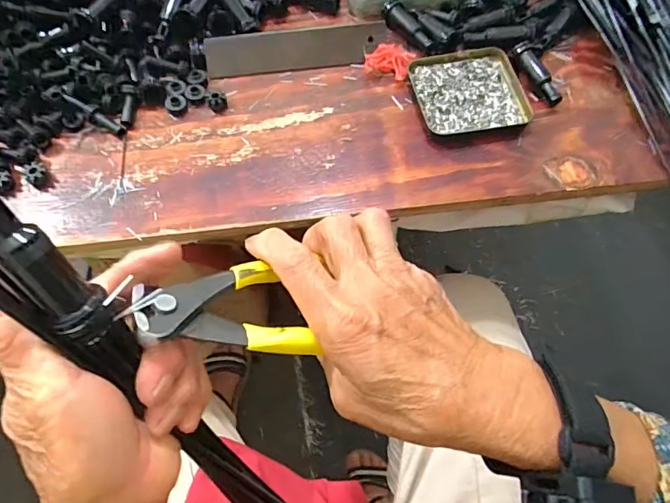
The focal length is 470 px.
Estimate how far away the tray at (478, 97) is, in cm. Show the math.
Edge pixels: (415, 100), (521, 84)
Physical size ≈ 9.9 cm
Size in the image = √((521 − 415)² + (100 − 84)²) = 107 px
Distance from the camera = focal length × physical size ÷ size in the image = 470 × 9.9 ÷ 107 = 43.5 cm
